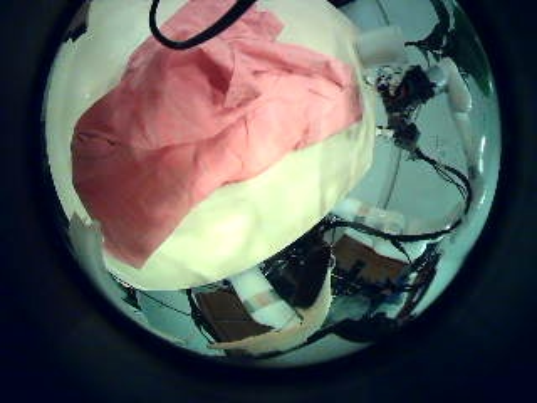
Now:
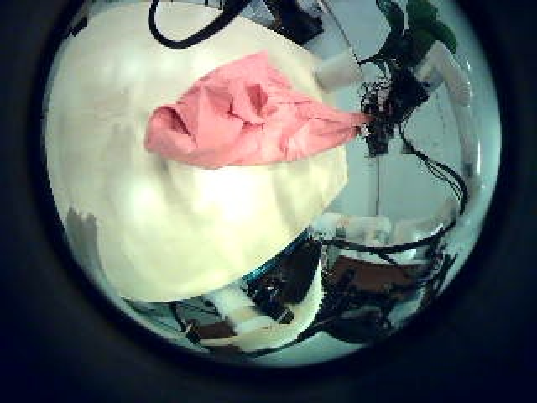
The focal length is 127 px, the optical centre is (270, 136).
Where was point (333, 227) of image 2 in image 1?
[353, 214]
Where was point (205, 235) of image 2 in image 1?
[236, 229]
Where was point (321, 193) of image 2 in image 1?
[347, 179]
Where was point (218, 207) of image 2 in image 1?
[252, 200]
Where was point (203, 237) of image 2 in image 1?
[234, 231]
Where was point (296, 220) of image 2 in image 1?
[321, 206]
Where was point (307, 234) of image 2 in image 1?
[326, 216]
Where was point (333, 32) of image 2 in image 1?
[368, 3]
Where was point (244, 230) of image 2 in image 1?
[274, 220]
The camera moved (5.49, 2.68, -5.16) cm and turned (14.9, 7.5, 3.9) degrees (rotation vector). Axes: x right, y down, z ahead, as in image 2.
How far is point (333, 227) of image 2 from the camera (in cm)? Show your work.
Same point in image 1: (353, 214)
Lens distortion: too large to triangulate
Estimated depth ≈ 38.6 cm
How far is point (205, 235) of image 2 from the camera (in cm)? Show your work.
Same point in image 1: (236, 229)
Lens distortion: too large to triangulate
Estimated depth ≈ 18.9 cm
